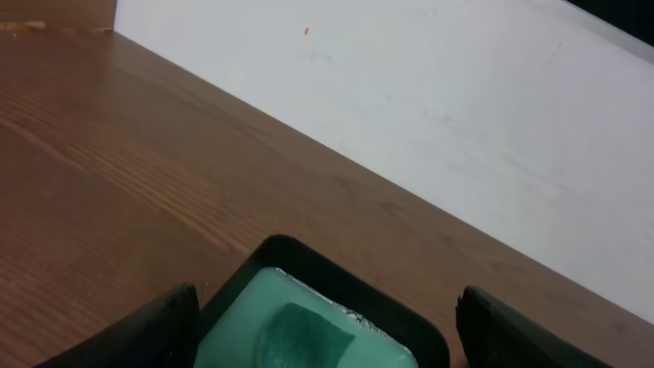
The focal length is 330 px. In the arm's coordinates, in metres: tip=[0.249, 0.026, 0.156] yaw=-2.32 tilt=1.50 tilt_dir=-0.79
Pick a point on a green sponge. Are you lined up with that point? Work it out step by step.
Green sponge: at (300, 342)
Going straight down, the gripper lands: below the picture
Error right in the picture: about 0.044 m
Error up in the picture: about 0.082 m
Picture right, in the arm's axes = (cos(yaw), sin(yaw)) = (cos(-2.32), sin(-2.32)) = (-0.681, -0.732)
Picture up, in the arm's axes = (-sin(yaw), cos(yaw)) = (0.732, -0.681)
Move = error right * picture right + error up * picture up = 0.044 * (-0.681, -0.732) + 0.082 * (0.732, -0.681) = (0.030, -0.088) m
Goal = tip + move = (0.249, 0.026) + (0.030, -0.088) = (0.279, -0.062) m
Distance to move = sqrt(0.030^2 + (-0.088)^2) = 0.093 m
Lined up (within 0.02 m)? 0.093 >= 0.02, so no
